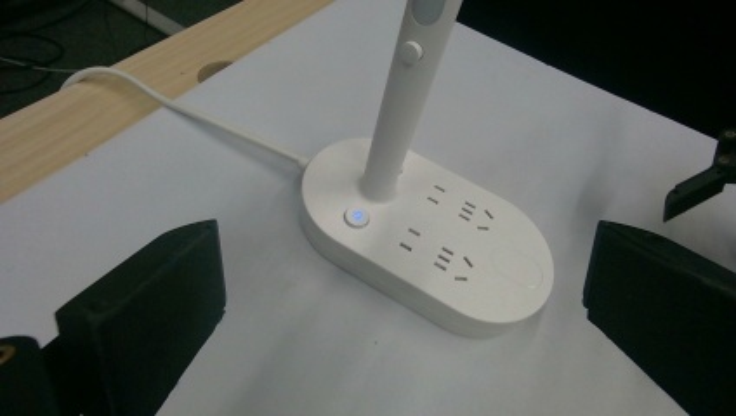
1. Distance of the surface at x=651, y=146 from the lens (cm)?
38.3
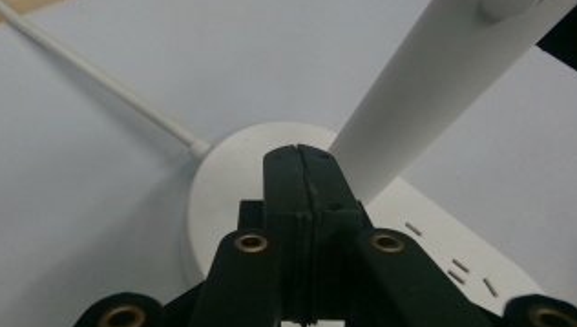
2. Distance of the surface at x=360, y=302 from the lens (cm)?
7.2
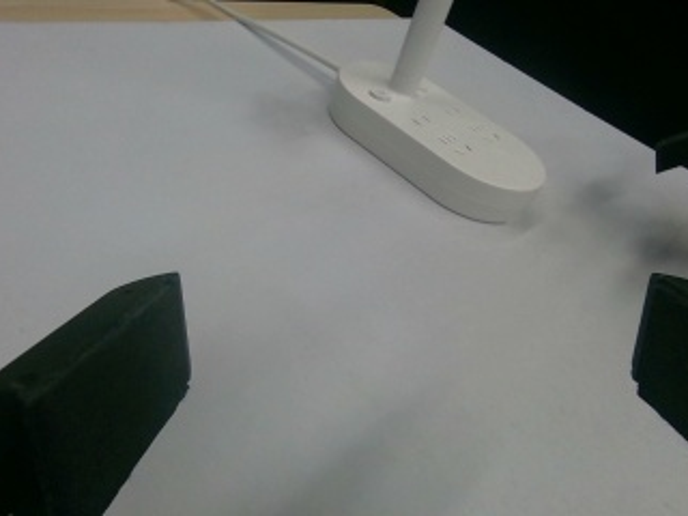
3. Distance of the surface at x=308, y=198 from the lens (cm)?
28.3
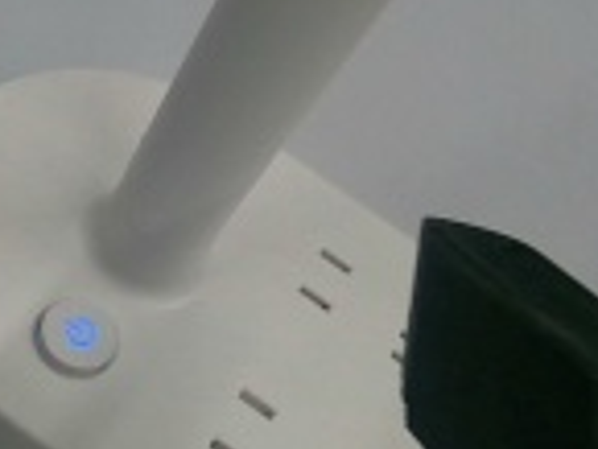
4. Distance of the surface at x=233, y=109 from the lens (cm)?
14.2
